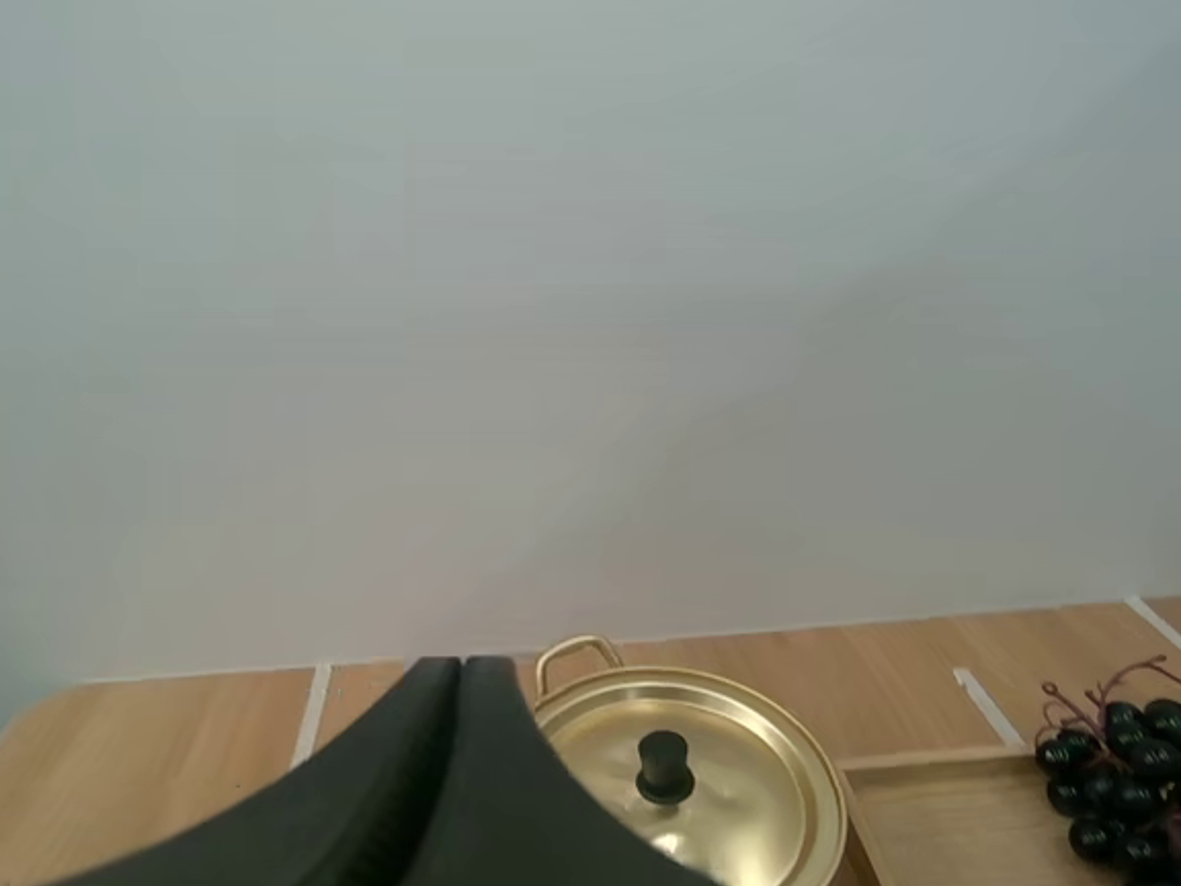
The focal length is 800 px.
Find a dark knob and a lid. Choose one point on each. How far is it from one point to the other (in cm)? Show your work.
Dark knob: at (665, 780), depth ≈ 37.4 cm
Lid: at (706, 768), depth ≈ 39.4 cm
Difference in the image plane ≈ 2.3 cm
Depth difference = 39.4 − 37.4 = 2.0 cm
Straight-line distance = √(difference in the image plane² + depth difference²) = √(2.3² + 2.0²) = 3.0 cm
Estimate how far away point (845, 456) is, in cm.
53.7
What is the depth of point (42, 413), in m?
0.49
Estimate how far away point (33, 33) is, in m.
0.40
